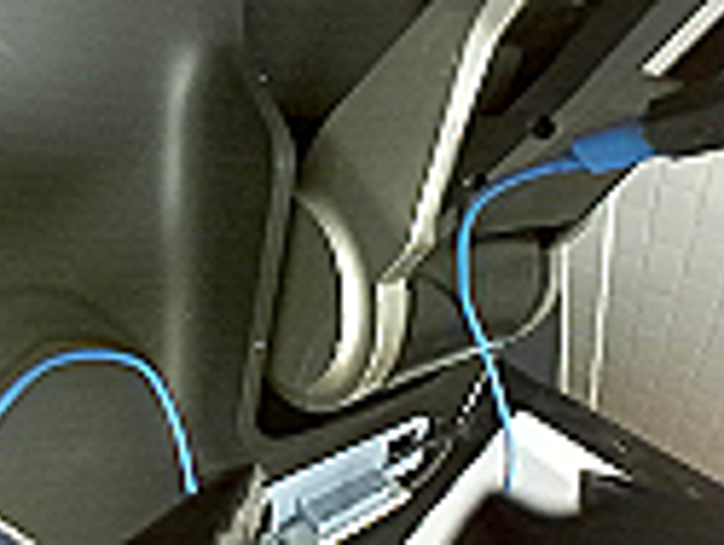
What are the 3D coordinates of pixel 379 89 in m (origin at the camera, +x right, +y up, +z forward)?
(0.007, 0.075, 0.217)

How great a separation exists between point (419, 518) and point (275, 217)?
0.757 metres

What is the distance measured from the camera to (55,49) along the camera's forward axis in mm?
192

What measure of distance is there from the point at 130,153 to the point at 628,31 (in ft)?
0.636

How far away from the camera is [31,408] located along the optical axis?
214 mm

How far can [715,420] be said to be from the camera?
1371mm

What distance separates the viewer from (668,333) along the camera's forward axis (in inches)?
50.77

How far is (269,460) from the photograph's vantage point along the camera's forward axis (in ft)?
1.094

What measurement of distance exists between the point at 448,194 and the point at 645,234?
3.608 feet

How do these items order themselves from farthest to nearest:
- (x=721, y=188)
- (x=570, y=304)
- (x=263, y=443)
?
(x=570, y=304) → (x=721, y=188) → (x=263, y=443)

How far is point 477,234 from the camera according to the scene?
257 mm

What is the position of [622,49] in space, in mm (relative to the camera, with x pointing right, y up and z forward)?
(83, 72, 177)

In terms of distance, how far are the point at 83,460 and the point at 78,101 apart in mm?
166

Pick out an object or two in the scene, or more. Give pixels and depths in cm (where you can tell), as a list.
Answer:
- white tiled wall [721, 321]: 116.5 cm
- looping blue cable [466, 281]

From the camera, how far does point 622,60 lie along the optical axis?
0.181 m

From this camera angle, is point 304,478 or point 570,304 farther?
point 570,304

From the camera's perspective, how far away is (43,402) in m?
0.217

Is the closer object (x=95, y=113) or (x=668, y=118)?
(x=668, y=118)
